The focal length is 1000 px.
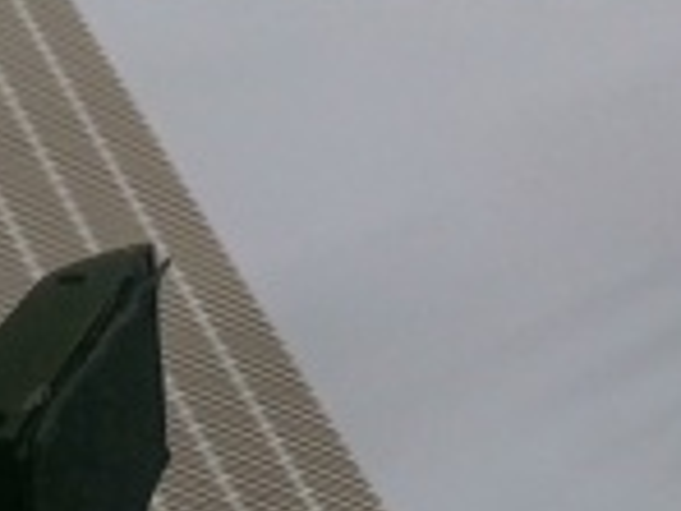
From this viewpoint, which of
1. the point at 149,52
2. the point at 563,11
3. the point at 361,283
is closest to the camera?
the point at 361,283

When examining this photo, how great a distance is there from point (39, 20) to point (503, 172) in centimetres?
11.8

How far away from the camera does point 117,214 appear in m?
0.22

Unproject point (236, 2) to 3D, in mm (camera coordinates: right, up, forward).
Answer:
(-26, 65, 259)

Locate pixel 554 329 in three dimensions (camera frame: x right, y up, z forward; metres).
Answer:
(0.049, -0.017, 0.227)

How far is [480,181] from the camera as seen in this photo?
24.6 cm

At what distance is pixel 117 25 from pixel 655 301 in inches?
5.77

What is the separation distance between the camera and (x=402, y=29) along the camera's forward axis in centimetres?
26.8

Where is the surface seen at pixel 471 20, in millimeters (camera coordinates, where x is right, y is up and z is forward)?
(37, 65, 277)

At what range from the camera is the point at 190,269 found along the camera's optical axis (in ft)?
0.70

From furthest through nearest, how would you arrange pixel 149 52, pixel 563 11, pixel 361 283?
1. pixel 563 11
2. pixel 149 52
3. pixel 361 283

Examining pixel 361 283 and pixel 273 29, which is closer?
pixel 361 283

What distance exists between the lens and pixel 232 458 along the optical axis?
0.628ft

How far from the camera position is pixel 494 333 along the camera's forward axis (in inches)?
8.74

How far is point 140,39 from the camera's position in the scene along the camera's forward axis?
0.804 feet

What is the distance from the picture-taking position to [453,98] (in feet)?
0.85

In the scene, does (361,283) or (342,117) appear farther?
(342,117)

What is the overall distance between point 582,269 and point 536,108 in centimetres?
5.0

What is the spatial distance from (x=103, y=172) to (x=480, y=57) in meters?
0.11

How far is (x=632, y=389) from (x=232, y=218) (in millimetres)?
98

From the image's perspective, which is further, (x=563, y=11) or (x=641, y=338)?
(x=563, y=11)

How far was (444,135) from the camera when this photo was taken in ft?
0.82

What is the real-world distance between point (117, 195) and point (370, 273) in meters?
0.06
